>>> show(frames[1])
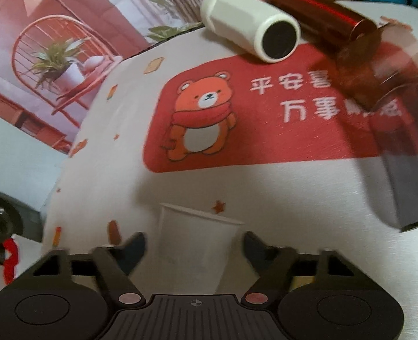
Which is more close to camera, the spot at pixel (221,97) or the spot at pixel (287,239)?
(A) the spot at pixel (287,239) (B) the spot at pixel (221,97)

A

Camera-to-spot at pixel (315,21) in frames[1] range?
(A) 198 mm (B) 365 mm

A

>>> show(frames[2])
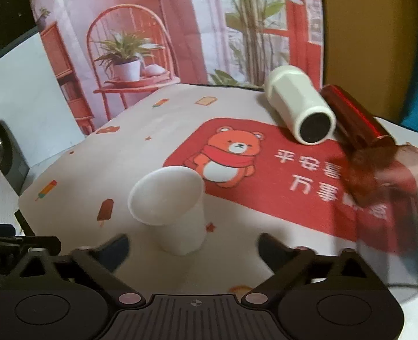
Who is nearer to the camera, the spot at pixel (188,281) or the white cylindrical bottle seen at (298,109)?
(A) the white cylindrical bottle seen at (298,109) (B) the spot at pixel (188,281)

B

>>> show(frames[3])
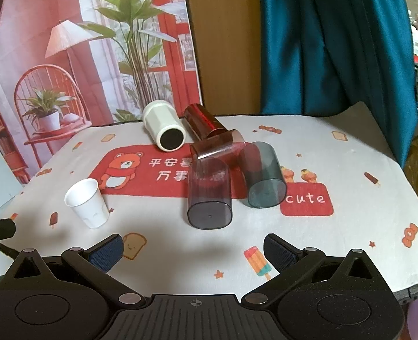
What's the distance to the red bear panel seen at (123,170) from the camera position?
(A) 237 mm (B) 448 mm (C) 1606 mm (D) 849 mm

B

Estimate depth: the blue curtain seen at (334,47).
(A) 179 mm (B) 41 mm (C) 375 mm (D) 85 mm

C

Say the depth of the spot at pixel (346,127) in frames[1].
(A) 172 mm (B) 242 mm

A

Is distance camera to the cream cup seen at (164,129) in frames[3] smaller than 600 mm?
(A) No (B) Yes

B

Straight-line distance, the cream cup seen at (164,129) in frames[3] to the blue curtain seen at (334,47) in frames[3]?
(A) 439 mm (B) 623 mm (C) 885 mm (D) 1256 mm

A

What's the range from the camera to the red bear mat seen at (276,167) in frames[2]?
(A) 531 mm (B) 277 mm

B

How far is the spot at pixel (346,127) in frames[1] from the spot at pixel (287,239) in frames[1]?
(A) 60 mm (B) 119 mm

B

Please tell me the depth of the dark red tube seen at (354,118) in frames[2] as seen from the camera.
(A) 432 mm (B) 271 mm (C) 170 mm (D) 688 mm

B

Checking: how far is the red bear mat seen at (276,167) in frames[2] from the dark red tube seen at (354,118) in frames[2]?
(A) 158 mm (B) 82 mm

A

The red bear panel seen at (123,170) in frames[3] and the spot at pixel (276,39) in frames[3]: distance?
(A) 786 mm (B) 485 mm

B

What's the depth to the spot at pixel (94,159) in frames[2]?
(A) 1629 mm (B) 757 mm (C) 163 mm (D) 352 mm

D

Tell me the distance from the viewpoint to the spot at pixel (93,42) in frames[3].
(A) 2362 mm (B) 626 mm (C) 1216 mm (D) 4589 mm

B

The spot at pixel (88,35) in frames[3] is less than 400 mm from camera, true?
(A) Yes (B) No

B

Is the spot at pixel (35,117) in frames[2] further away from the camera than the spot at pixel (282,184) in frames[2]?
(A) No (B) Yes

B

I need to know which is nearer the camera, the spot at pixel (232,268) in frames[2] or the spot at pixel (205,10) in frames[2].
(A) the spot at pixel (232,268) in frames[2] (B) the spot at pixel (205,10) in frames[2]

A

